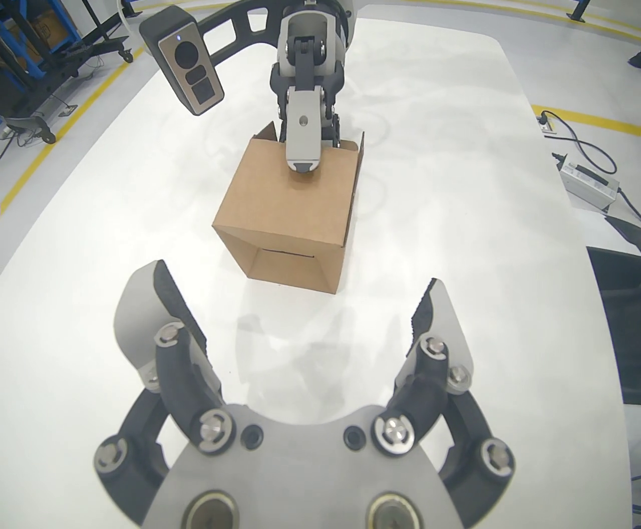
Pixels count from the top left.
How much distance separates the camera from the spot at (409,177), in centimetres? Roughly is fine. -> The depth is 26 centimetres.
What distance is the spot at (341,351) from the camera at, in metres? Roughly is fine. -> It's 0.19 metres away.
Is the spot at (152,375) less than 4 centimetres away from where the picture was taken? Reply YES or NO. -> NO
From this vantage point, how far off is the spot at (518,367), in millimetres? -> Somewhere near 174 millimetres.
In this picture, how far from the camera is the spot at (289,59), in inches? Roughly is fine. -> Around 6 inches.
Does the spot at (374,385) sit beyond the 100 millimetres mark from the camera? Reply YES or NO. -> YES
